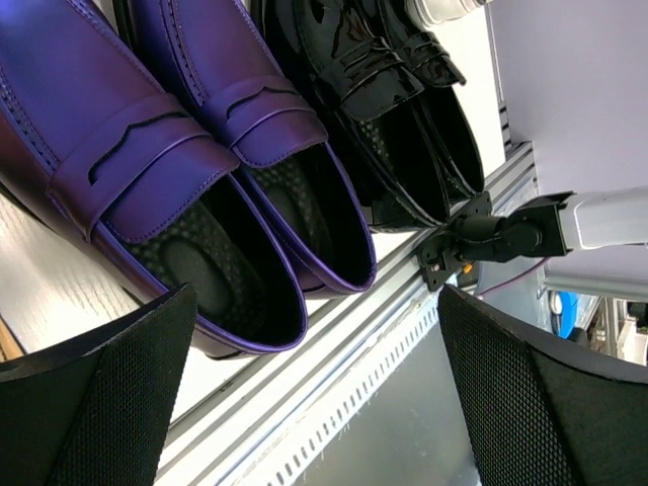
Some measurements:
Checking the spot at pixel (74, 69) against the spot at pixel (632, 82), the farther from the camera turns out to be the spot at pixel (632, 82).
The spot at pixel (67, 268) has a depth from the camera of 250 mm.
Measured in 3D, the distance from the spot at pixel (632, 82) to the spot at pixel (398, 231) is 522 mm.
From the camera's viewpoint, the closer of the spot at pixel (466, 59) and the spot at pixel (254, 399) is the spot at pixel (254, 399).
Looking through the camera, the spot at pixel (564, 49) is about 641 mm away.
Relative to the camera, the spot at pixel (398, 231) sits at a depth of 381 mm.
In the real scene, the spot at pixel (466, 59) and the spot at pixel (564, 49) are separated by 203 mm, point to point.
